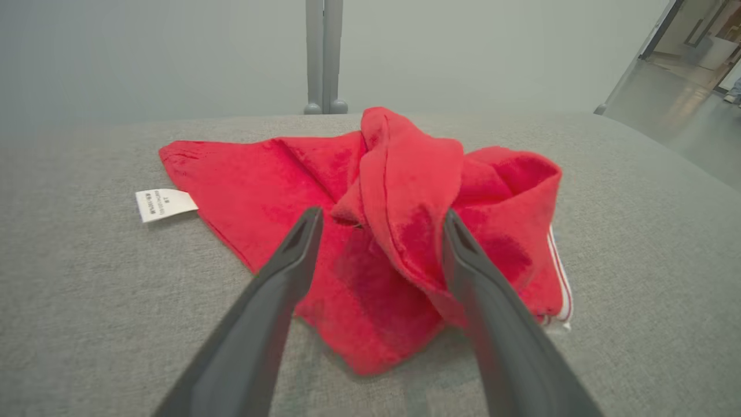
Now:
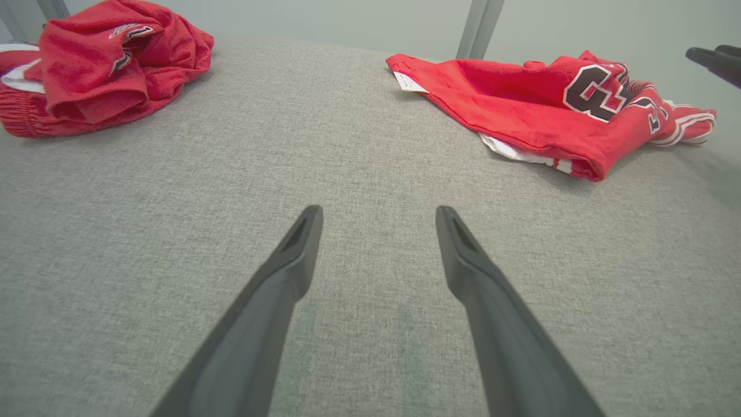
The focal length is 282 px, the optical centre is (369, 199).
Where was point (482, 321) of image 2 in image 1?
on the gripper
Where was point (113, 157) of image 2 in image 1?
out of view
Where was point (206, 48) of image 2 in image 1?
out of view
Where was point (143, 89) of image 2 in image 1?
out of view
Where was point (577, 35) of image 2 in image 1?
[427, 50]
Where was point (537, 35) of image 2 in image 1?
[389, 54]
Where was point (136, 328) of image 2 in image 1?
out of view
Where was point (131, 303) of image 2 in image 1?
out of view
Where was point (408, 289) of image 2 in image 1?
out of view
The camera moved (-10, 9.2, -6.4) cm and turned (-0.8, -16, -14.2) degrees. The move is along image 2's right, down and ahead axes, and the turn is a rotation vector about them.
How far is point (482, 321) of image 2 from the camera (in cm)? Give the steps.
Match in image 1: it moves with the camera, so can't triangulate
Estimated depth ~ 6.8 cm
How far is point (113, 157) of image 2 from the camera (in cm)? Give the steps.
Match in image 1: out of view, so can't triangulate
Estimated depth ~ 18.9 cm
